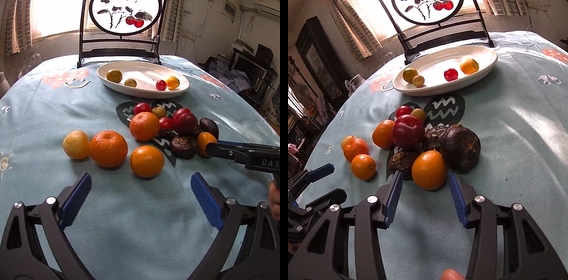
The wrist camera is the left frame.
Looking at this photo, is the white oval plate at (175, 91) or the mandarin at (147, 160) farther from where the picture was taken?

white oval plate

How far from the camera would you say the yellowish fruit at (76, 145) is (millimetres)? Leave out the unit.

143

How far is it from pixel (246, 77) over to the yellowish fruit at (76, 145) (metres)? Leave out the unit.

1.580

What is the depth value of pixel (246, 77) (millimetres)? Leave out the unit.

938

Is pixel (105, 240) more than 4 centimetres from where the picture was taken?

yes

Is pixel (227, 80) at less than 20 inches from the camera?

no

